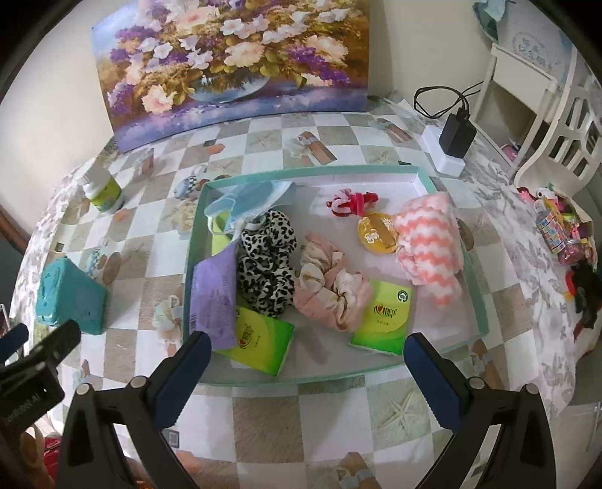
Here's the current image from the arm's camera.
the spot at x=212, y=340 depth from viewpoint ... 17 centimetres
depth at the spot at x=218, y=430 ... 16 centimetres
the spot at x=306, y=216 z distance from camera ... 27 centimetres
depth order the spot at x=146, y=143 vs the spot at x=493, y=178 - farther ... The spot at x=146, y=143
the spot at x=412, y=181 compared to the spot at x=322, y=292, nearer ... The spot at x=322, y=292
